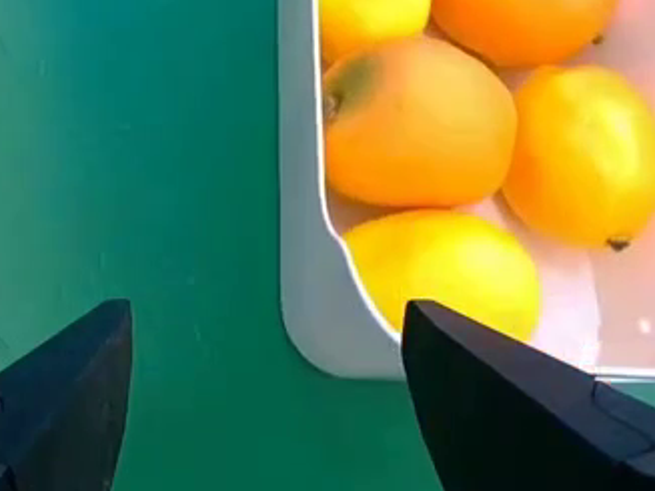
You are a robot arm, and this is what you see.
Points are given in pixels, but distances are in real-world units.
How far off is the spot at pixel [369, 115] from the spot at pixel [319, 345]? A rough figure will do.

70 millimetres

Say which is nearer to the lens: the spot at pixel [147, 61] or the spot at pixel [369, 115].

the spot at pixel [369, 115]

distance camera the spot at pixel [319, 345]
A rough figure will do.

199 millimetres

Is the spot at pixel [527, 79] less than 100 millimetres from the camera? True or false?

false

